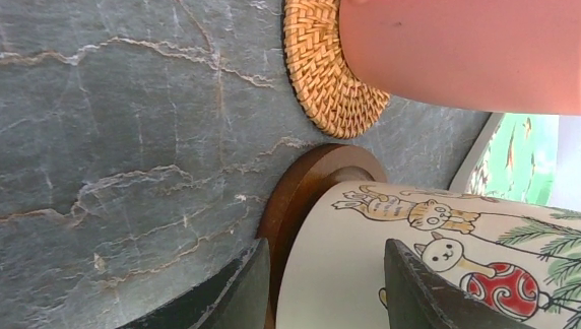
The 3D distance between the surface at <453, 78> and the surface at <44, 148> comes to 0.143 metres.
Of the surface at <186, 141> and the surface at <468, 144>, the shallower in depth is the surface at <186, 141>.
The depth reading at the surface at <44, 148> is 0.122 metres.
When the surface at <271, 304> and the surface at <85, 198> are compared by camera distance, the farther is the surface at <271, 304>.
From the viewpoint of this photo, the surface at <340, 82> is 0.213 metres away.
